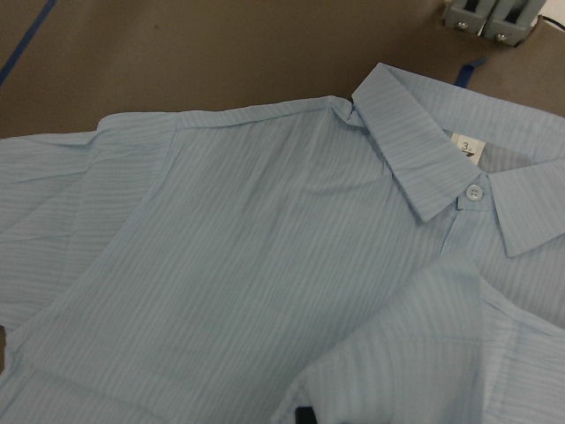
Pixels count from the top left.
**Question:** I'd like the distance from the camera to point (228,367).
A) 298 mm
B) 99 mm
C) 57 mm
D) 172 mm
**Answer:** A) 298 mm

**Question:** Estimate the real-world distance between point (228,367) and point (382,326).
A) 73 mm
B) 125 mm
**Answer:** B) 125 mm

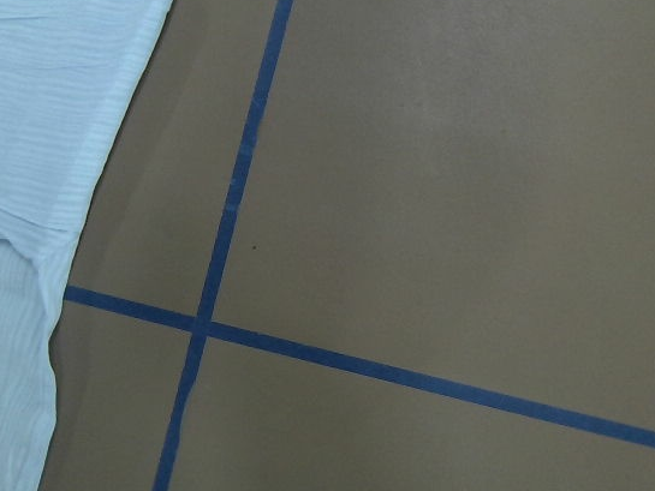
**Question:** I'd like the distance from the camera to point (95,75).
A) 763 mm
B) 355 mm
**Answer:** B) 355 mm

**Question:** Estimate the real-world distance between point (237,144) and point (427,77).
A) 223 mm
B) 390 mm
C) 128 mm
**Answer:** C) 128 mm

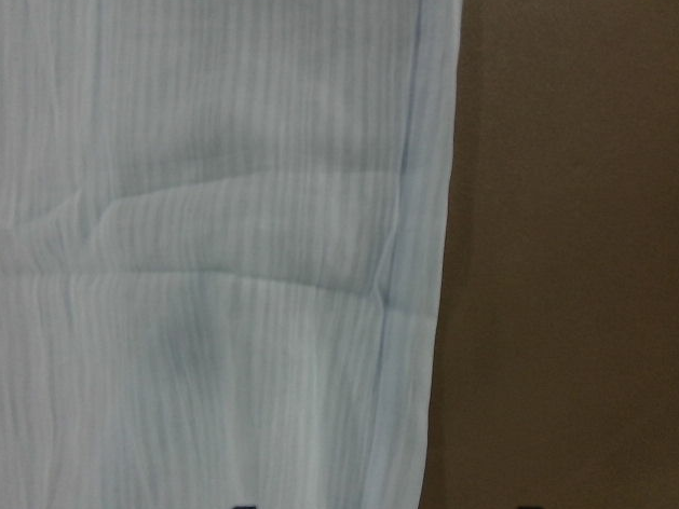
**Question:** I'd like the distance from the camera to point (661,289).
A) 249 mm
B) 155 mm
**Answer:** B) 155 mm

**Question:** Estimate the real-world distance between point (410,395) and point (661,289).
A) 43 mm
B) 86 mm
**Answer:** B) 86 mm

